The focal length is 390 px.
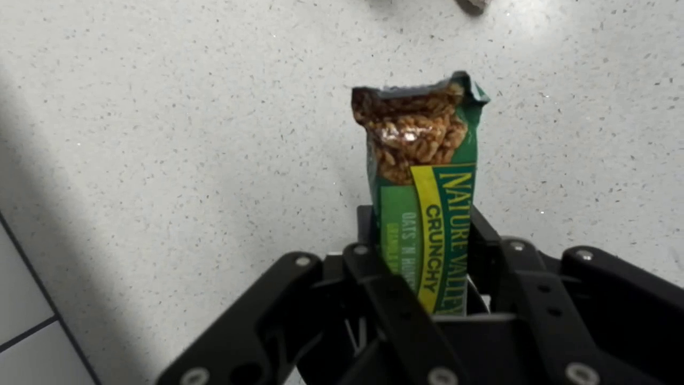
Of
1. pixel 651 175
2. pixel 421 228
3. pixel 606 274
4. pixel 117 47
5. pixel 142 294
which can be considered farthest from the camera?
pixel 142 294

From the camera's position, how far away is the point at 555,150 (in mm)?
257

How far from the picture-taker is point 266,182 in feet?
0.965

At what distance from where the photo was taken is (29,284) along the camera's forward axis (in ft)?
1.112

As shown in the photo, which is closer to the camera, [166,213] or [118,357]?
[166,213]

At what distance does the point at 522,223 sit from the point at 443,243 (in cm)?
14.8

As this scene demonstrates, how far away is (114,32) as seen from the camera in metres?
0.295

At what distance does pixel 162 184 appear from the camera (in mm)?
310

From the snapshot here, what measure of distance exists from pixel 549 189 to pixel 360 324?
0.202 meters

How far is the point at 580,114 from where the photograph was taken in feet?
0.821

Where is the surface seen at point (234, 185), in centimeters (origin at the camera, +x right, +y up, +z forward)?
(-8.4, 0.6, 29.9)

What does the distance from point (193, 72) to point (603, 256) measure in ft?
0.911

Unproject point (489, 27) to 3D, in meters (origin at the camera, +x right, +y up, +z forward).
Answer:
(0.092, 0.105, 0.250)

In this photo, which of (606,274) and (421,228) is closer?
(606,274)

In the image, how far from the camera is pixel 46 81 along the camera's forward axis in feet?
1.021

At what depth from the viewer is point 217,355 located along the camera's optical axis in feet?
0.279

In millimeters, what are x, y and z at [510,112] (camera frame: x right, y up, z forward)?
(109, 53, 257)

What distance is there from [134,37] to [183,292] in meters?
0.202

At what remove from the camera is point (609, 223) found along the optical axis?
0.259 m

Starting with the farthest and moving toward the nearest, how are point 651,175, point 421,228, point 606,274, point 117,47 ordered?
point 117,47, point 651,175, point 421,228, point 606,274

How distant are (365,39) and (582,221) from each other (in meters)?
0.190

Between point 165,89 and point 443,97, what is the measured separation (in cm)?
23.4

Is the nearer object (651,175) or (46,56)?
(651,175)
